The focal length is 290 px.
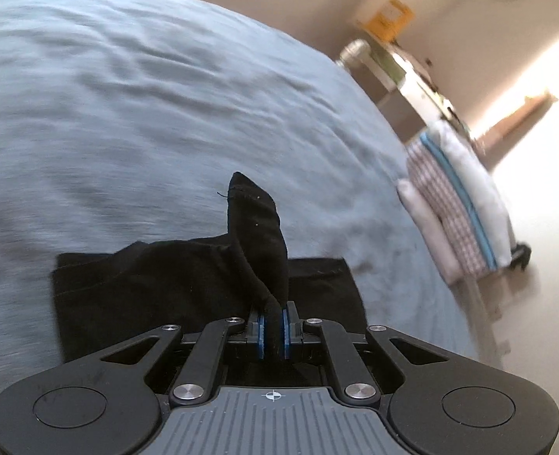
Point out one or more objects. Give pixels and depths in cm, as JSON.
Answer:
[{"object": "yellow box", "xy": [388, 12], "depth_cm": 117.1}, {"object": "black garment", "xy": [165, 282], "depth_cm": 17.9}, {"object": "grey-blue bed cover", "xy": [137, 112], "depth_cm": 26.0}]

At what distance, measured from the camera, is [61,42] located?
0.794ft

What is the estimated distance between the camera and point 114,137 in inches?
8.98

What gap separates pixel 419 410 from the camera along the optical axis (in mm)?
52

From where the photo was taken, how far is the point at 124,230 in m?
0.192

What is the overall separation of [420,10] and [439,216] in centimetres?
165.9

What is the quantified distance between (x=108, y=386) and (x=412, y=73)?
1.489 metres

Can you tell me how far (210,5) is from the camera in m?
0.592

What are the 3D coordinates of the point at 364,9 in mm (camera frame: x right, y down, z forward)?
(490, -1248, 1271)

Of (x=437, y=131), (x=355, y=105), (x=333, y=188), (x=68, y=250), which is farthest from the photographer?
(x=355, y=105)

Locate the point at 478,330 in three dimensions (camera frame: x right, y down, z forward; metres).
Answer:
(0.413, 0.207, 0.469)

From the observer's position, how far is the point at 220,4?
41.95 inches

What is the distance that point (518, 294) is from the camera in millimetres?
1038

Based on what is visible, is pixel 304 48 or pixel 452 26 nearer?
pixel 304 48

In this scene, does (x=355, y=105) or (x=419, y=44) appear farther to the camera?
(x=419, y=44)

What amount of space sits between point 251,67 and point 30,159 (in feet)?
1.326

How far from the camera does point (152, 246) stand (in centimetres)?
18.7

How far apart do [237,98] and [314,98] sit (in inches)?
8.61
